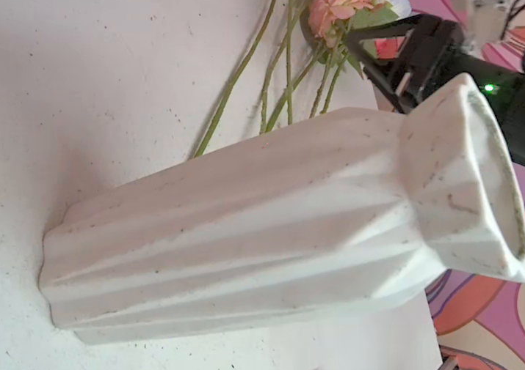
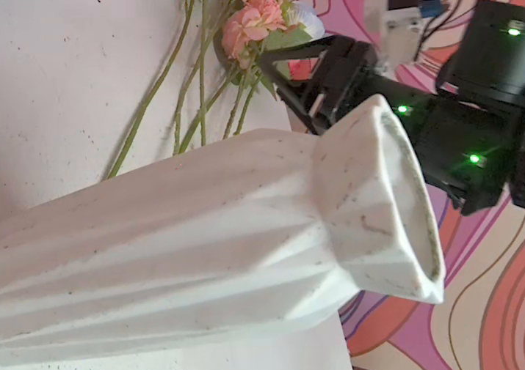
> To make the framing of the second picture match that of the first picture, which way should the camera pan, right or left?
left
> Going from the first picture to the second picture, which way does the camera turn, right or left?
right
